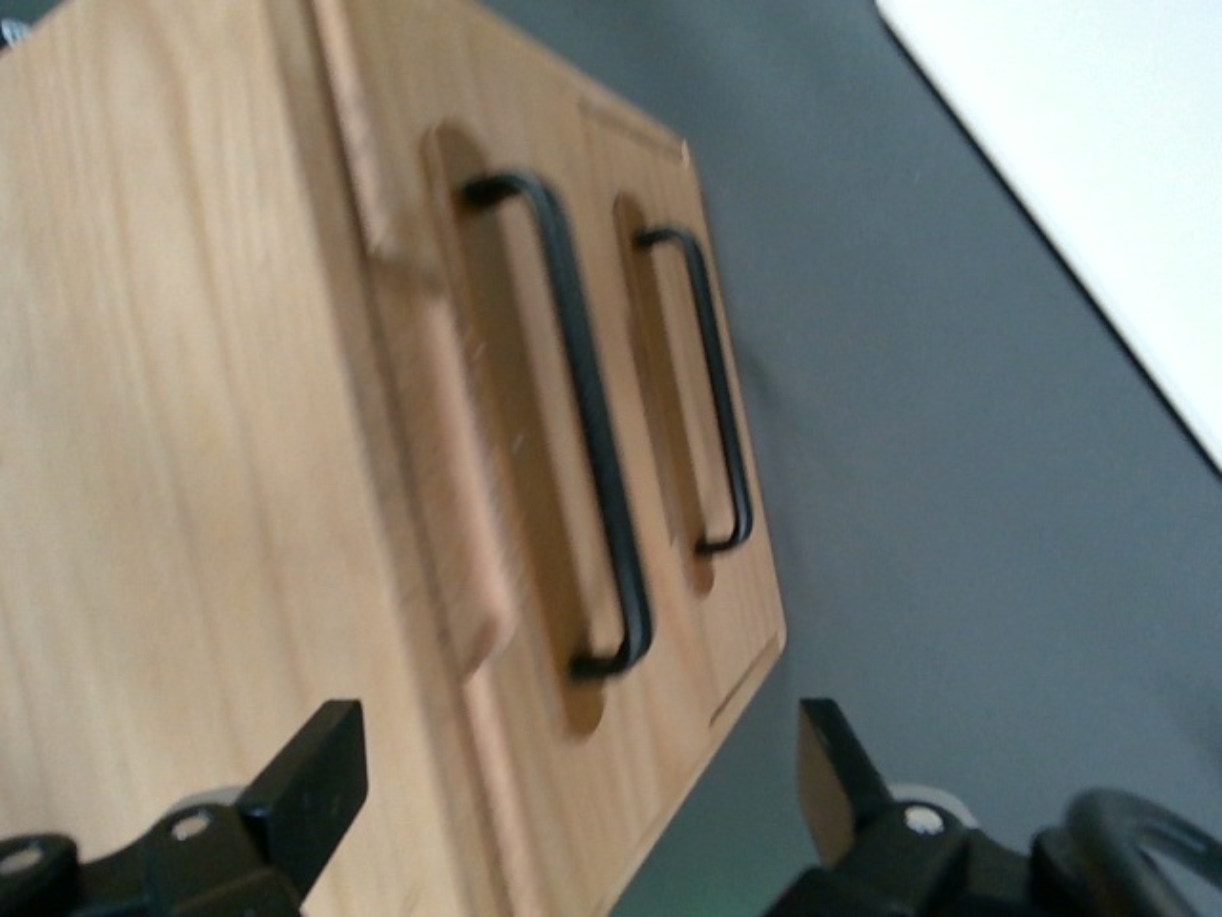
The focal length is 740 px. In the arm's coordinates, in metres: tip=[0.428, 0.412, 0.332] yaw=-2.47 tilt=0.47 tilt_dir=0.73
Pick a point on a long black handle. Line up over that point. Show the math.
Long black handle: pixel (485, 191)
Where the gripper would land: (858, 464)
Gap right in the picture ~ -0.071 m
Gap up in the picture ~ 0.125 m
Picture right, in the arm's axes = (cos(yaw), sin(yaw)) = (cos(-2.47), sin(-2.47)) = (-0.783, -0.622)
Picture up, in the arm's axes = (-sin(yaw), cos(yaw)) = (0.622, -0.783)
Move = gap right * picture right + gap up * picture up = -0.071 * (-0.783, -0.622) + 0.125 * (0.622, -0.783) = (0.133, -0.054) m
New position = tip + move = (0.428, 0.412) + (0.133, -0.054) = (0.561, 0.358) m
Distance to move = sqrt(0.133**2 + (-0.054)**2) = 0.144 m
Lined up to begin with (within 0.02 m)? 0.144 >= 0.02, so no
